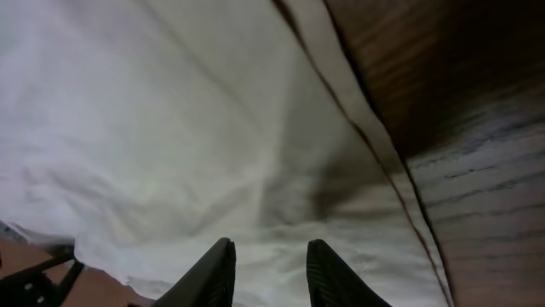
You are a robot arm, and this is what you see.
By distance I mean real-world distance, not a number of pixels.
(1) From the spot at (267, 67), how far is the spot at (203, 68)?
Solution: Roughly 26 millimeters
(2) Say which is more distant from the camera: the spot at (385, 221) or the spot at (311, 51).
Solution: The spot at (385, 221)
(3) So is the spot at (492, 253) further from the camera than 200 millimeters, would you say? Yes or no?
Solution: No
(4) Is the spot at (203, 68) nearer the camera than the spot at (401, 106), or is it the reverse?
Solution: The spot at (401, 106)
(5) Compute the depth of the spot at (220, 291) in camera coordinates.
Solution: Roughly 80 millimeters
